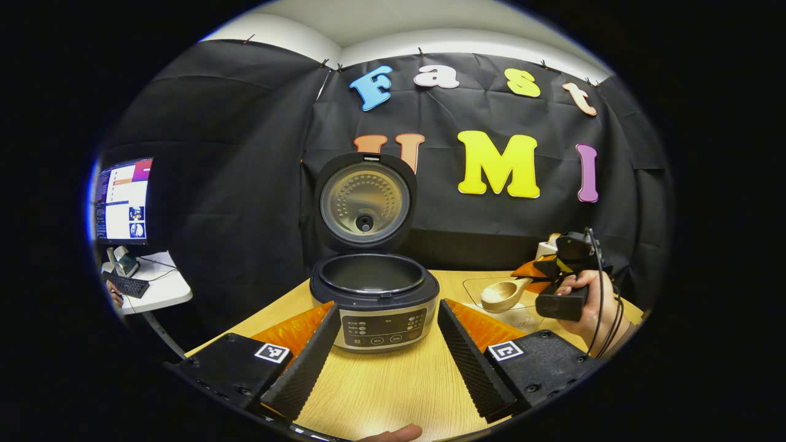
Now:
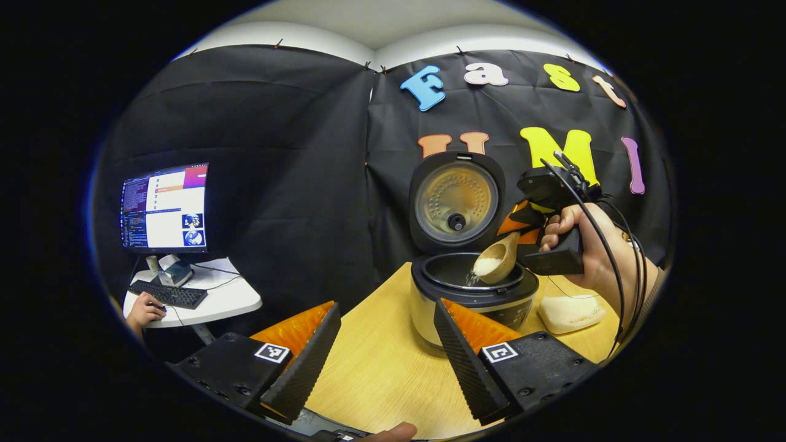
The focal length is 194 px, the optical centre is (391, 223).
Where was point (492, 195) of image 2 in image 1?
[403, 197]
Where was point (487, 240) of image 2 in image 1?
[398, 243]
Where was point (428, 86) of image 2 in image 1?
[376, 86]
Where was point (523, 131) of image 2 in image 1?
[461, 134]
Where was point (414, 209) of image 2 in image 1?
[320, 208]
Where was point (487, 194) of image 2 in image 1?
[398, 196]
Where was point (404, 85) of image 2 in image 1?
[353, 84]
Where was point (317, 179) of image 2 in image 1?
[252, 175]
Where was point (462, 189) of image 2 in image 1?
[371, 190]
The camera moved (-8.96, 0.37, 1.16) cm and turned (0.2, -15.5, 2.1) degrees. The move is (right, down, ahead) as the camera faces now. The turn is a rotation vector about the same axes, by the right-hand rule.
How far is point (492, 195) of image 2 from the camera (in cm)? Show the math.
Match in image 1: (403, 197)
Lens distortion: too large to triangulate
Estimated depth: about 38.9 cm
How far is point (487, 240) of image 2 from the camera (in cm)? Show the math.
Match in image 1: (398, 243)
Lens distortion: too large to triangulate
Estimated depth: about 42.4 cm
